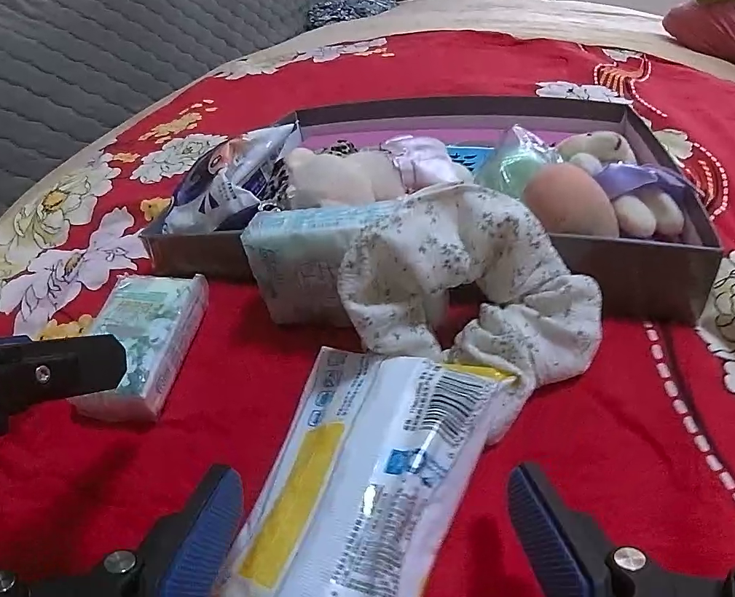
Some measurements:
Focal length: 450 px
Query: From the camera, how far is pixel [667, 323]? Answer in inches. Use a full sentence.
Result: From the lens, pixel [667, 323] is about 6.4 in away.
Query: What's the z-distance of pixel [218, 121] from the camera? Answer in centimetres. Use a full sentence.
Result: In camera coordinates, pixel [218, 121] has a depth of 48.2 cm.
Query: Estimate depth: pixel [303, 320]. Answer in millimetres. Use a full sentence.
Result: The estimated depth of pixel [303, 320] from the camera is 194 mm.
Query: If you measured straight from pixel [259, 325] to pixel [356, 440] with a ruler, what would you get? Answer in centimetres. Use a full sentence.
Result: The distance from pixel [259, 325] to pixel [356, 440] is 9.5 cm.
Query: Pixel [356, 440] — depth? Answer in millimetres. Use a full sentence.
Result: Pixel [356, 440] lies at roughly 129 mm from the camera.
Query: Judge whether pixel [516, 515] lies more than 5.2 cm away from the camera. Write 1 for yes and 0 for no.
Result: 1
